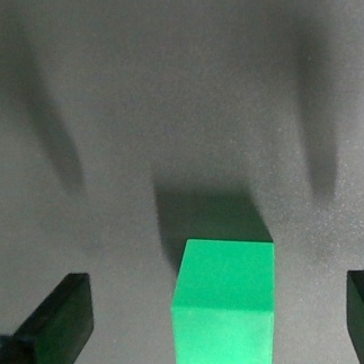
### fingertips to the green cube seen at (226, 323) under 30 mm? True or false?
true

